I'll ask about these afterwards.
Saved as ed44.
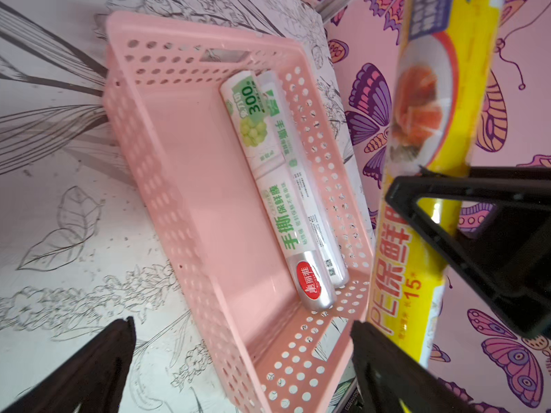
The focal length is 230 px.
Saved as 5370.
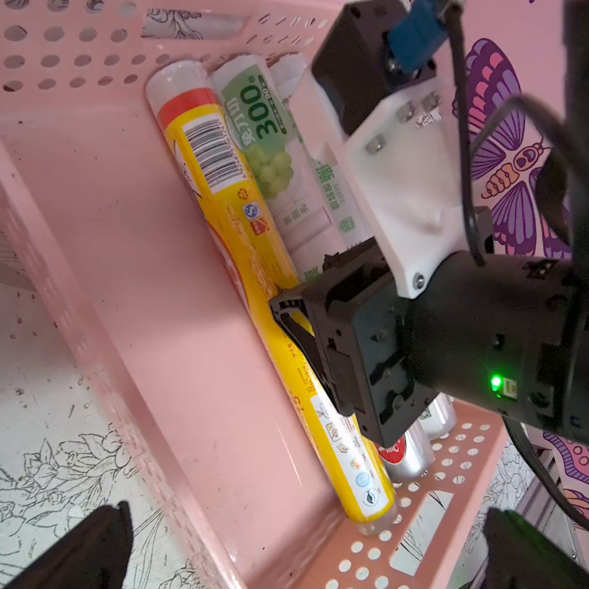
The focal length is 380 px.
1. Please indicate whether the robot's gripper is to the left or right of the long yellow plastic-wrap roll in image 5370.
Right
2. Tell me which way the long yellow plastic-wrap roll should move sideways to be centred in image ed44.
Left
